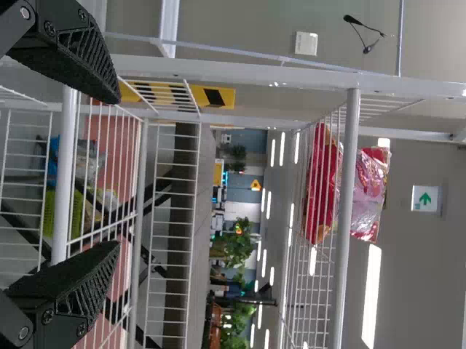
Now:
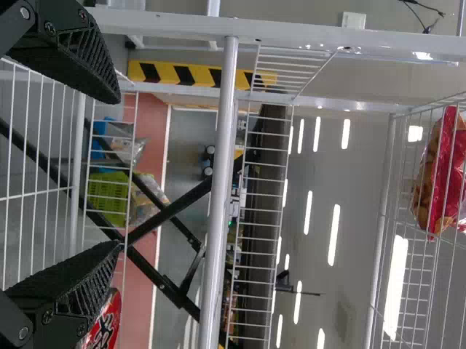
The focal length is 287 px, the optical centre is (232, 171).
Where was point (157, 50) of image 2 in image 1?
hidden
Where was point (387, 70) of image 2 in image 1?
hidden
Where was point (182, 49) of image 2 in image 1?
hidden
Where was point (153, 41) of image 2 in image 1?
hidden
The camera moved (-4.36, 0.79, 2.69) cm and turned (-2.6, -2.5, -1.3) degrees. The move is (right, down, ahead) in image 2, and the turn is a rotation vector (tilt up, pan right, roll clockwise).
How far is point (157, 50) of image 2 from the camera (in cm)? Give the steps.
Match in image 1: hidden, so can't triangulate
Depth by eye ≈ 151.0 cm
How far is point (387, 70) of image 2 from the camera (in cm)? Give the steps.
Match in image 1: hidden, so can't triangulate
Depth by eye ≈ 146.3 cm
